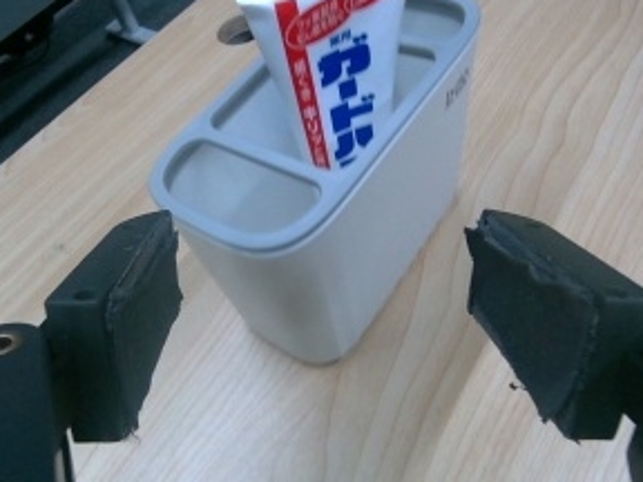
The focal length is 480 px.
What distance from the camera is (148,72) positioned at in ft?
1.390

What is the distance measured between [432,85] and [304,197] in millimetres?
63

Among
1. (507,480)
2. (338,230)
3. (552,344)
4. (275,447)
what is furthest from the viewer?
(275,447)

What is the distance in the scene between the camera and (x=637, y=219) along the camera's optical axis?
26.2 centimetres

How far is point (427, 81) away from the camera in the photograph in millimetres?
185

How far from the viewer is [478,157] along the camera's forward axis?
30.3cm

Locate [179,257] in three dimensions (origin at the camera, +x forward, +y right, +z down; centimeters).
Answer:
(29.7, -8.9, 1.0)

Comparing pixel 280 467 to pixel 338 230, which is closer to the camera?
pixel 338 230

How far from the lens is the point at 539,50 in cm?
35.1

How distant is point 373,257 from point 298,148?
0.059 metres

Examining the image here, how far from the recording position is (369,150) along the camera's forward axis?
168 mm

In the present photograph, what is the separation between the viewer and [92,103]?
1.351 ft

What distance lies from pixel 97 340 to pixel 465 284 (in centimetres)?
21.6

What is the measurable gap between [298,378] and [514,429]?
0.329 ft

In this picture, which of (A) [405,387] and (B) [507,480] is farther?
(A) [405,387]

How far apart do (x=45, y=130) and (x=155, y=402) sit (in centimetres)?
28.2

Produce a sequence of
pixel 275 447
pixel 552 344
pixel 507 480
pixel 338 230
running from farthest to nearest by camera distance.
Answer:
1. pixel 275 447
2. pixel 507 480
3. pixel 338 230
4. pixel 552 344

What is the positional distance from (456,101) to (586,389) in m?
0.161

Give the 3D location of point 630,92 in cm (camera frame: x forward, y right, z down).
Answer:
(31.4, 19.1, -9.2)

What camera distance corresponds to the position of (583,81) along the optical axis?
0.326 metres

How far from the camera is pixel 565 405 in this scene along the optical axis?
7.8cm

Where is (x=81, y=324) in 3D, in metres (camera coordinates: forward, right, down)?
(0.068, -0.035, 0.012)

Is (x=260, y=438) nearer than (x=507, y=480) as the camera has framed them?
No
